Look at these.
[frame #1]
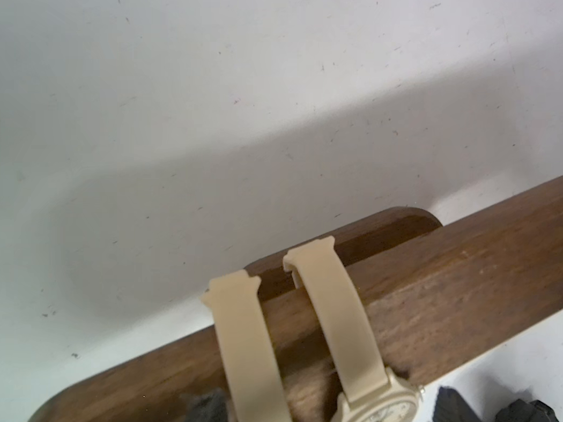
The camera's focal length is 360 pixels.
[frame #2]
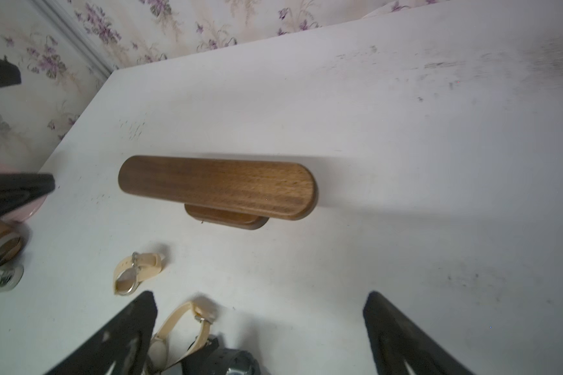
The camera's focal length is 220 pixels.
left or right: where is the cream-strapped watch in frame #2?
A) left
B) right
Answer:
A
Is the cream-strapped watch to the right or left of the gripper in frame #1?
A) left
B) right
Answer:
B
